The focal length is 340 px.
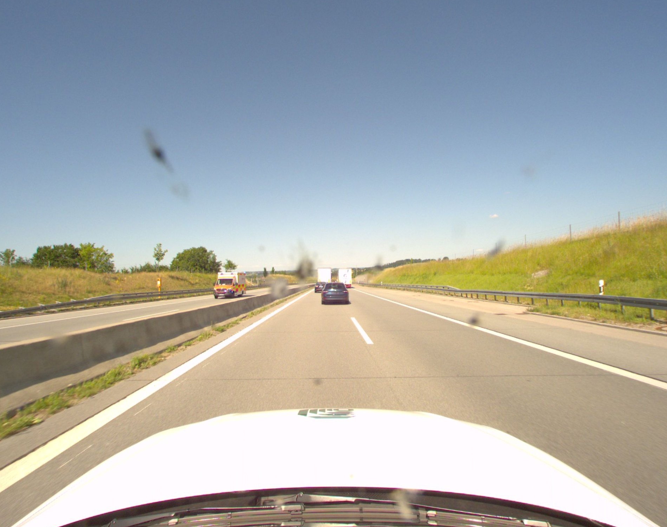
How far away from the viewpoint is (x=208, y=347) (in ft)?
26.0

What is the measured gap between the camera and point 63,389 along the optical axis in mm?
4406

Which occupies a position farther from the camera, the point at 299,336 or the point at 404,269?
the point at 404,269

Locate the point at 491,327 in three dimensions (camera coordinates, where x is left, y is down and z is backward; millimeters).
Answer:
(-4903, 1991, -10765)

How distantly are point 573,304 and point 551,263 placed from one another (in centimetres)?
1030

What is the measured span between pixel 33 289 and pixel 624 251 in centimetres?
3804

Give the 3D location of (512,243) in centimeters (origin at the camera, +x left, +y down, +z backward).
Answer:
(-1650, -179, -3233)

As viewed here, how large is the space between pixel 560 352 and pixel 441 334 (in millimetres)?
2829

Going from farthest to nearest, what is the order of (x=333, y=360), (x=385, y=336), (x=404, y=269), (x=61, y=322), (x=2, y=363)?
(x=404, y=269), (x=61, y=322), (x=385, y=336), (x=333, y=360), (x=2, y=363)

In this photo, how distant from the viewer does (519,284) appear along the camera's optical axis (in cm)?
2354

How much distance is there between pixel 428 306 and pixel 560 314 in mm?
6849

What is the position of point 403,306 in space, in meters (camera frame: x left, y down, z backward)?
(-3.97, 2.47, -19.66)

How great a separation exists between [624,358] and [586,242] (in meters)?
18.5

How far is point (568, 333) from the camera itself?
9519 mm

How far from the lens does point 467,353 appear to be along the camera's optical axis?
22.9 feet

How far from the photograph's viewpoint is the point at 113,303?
29669 millimetres

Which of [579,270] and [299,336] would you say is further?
[579,270]

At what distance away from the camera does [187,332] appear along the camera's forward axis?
890cm

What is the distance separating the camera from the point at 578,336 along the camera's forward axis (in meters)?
9.00

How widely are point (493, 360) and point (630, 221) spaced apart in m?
20.3

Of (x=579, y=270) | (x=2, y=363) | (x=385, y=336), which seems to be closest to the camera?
(x=2, y=363)

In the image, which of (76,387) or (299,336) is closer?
(76,387)

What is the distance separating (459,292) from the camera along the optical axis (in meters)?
28.6
